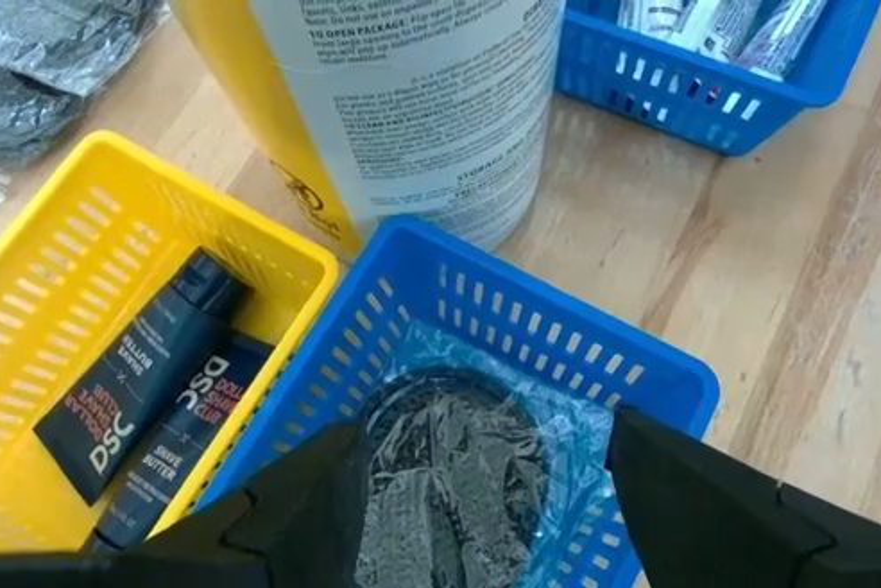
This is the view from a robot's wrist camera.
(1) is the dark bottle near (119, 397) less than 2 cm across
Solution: No
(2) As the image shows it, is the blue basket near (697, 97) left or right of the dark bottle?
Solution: Right
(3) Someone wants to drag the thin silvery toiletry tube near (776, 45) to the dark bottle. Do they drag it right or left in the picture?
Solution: Left
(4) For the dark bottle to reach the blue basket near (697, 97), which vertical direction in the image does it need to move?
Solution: Up
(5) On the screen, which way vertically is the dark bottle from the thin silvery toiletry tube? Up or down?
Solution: Down
